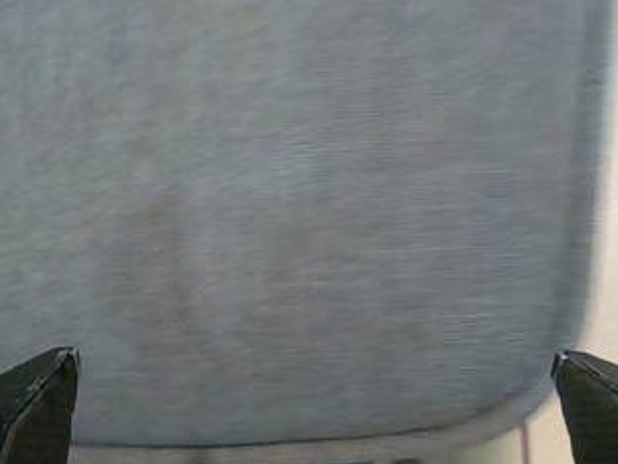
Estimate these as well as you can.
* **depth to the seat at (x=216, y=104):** 20.1 centimetres
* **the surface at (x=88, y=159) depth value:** 20.3 centimetres
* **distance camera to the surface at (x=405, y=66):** 20.0 centimetres
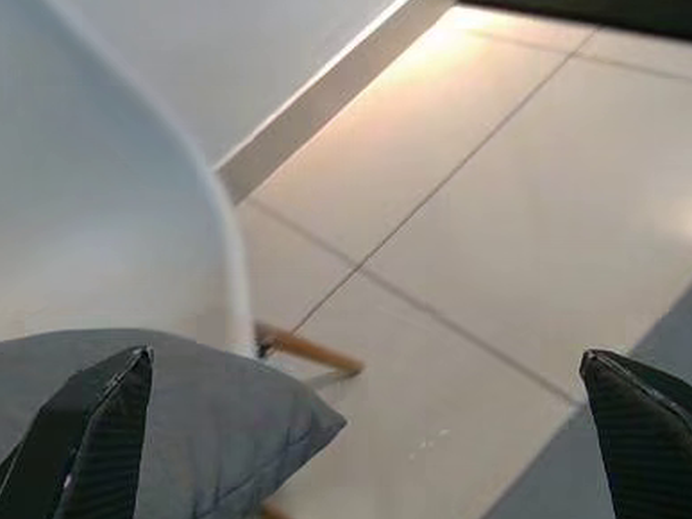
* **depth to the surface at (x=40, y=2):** 64.6 centimetres
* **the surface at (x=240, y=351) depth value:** 59.1 centimetres
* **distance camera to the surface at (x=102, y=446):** 8.5 centimetres
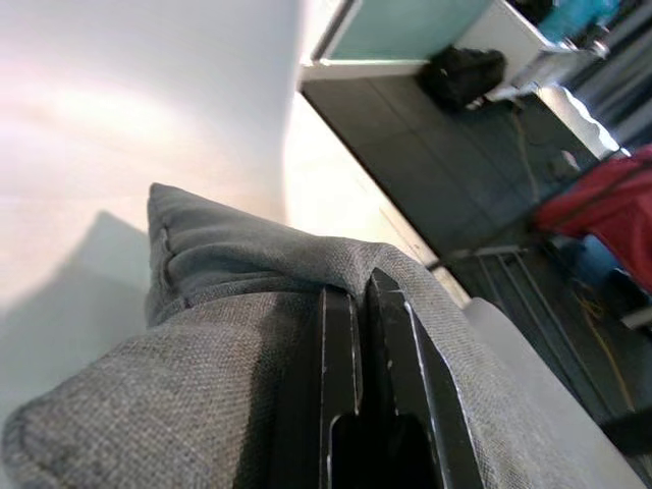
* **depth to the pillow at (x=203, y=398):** 7.0 centimetres
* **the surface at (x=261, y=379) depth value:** 8.1 centimetres
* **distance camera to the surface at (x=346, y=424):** 6.5 centimetres
